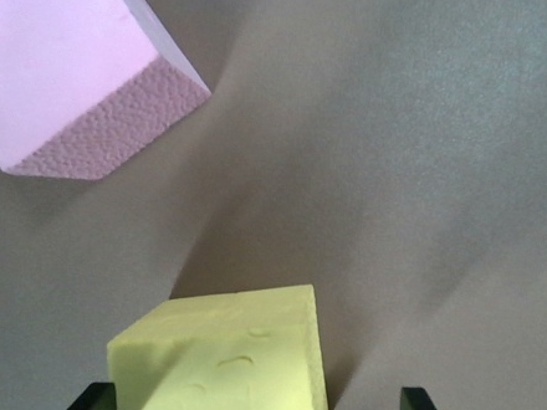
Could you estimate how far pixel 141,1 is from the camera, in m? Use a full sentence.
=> From the viewpoint of this photo, pixel 141,1 is 0.187 m away.
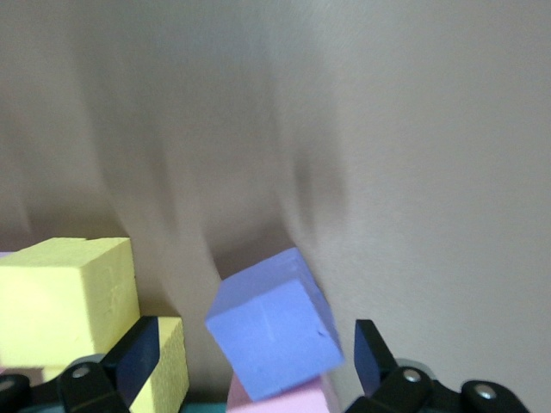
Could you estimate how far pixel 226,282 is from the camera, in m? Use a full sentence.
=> From the viewpoint of this photo, pixel 226,282 is 0.221 m away.
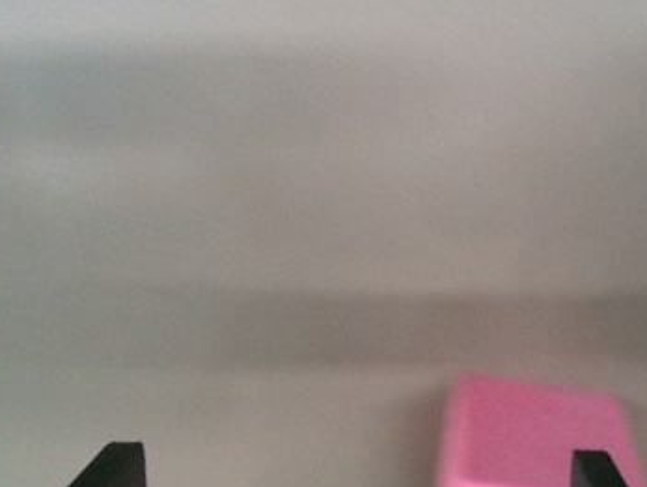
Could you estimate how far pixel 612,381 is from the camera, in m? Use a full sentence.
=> From the viewpoint of this photo, pixel 612,381 is 0.258 m away.
